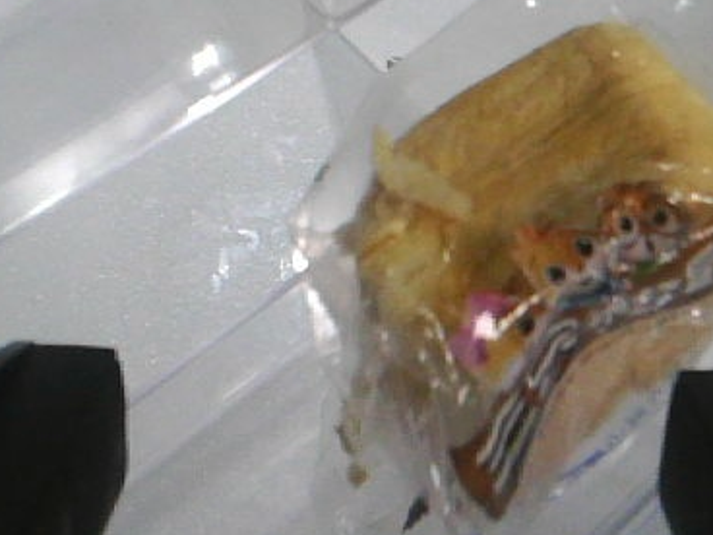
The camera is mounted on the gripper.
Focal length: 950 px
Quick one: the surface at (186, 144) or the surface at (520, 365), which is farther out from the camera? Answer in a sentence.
That's the surface at (186, 144).
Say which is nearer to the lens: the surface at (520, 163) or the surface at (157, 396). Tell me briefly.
Should be the surface at (520, 163).
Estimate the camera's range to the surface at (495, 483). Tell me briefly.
Close to 14.9 centimeters.
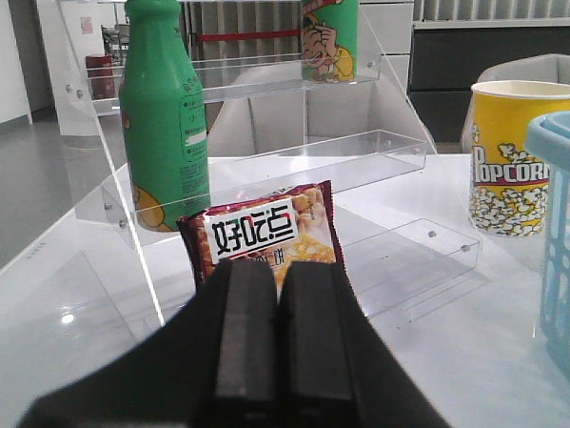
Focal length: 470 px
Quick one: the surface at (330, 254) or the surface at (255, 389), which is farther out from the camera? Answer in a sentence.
That's the surface at (330, 254).
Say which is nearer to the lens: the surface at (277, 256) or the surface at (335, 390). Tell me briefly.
Should be the surface at (335, 390).
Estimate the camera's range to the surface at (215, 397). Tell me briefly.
Close to 7.1 centimeters.
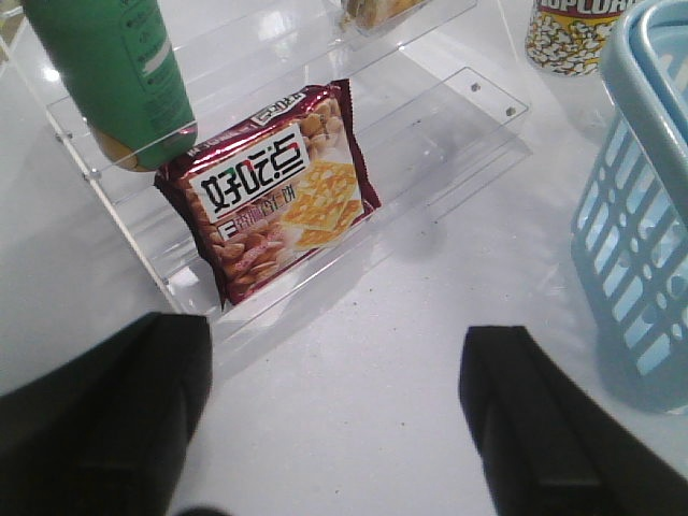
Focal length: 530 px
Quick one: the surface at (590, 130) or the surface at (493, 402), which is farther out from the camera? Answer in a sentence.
That's the surface at (590, 130).
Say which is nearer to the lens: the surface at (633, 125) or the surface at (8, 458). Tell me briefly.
Should be the surface at (8, 458).
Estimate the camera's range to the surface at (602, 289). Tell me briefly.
Close to 38.1 centimeters.
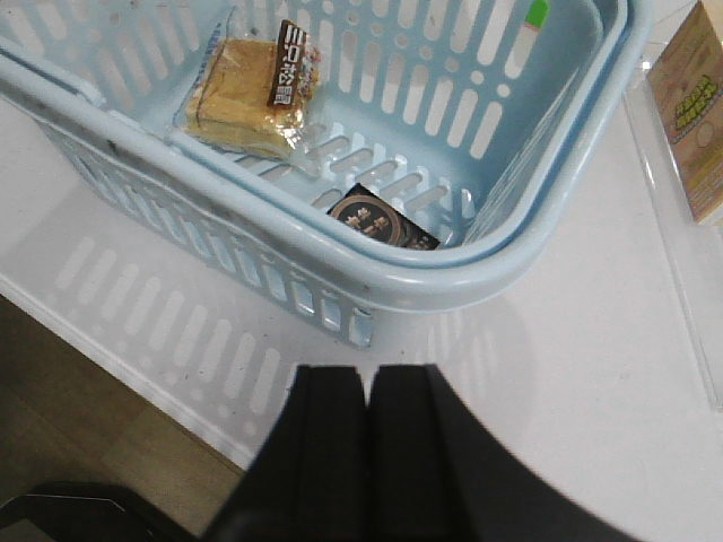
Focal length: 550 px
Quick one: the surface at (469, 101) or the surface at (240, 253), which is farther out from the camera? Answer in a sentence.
That's the surface at (469, 101).
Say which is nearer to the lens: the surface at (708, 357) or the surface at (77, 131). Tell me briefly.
Should be the surface at (77, 131).
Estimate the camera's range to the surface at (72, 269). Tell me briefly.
Close to 38.1 centimeters.
